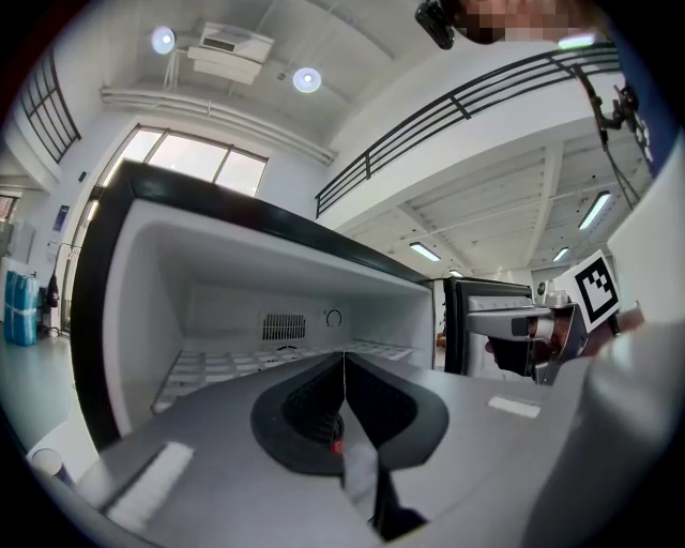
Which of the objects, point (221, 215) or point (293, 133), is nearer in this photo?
point (221, 215)

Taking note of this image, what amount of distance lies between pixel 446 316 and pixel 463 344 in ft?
0.20

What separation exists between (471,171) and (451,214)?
115.3cm

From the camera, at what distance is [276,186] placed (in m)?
3.00

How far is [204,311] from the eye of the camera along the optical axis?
0.20 metres

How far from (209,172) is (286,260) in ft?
13.23

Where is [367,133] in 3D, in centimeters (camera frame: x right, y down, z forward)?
(47.0, -262.9, 244.6)

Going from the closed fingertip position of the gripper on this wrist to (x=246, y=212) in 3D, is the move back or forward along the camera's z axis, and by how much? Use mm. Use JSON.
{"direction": "back", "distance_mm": 29}

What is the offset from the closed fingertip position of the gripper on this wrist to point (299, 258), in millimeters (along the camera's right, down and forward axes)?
(-37, -63, -4)

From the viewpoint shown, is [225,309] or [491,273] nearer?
[225,309]

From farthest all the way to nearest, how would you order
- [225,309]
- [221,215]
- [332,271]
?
[225,309]
[332,271]
[221,215]

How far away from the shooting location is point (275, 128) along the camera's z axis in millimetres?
2642

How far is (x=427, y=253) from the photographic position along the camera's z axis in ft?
9.90

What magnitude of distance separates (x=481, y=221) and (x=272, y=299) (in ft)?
10.43

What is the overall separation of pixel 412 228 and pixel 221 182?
3765 millimetres

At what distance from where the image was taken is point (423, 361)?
264 millimetres

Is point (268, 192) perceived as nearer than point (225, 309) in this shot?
No

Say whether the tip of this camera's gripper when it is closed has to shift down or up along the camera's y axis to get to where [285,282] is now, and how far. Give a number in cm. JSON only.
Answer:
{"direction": "up", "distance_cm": 4.3}

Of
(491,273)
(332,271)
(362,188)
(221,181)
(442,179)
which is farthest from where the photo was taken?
(491,273)

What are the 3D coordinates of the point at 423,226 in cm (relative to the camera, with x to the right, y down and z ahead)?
(126.6, -74.0, 232.8)

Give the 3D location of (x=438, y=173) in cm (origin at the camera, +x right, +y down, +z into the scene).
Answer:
(90.8, -94.6, 126.0)

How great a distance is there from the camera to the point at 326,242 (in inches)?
4.72

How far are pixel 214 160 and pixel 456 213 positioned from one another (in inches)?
184.46

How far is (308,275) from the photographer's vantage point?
0.15 m

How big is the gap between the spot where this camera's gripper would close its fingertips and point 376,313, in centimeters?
26.1

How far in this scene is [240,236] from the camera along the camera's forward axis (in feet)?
0.26

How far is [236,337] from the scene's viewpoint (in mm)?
232
